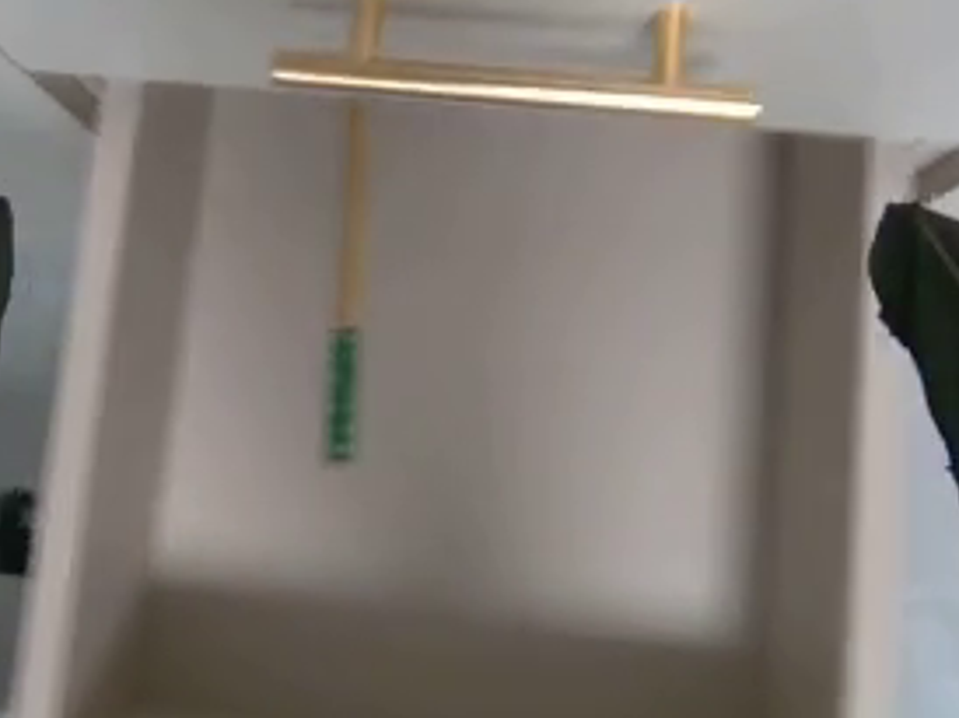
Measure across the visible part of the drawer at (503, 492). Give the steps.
True size ≈ 34.0 cm
Opposite edges: (50, 461), (895, 520)
Size in the image = √((895 - 50)² + (520 - 461)²) = 847 px
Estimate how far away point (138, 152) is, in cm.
49.4
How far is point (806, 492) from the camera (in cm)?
52.3
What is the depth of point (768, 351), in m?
0.585
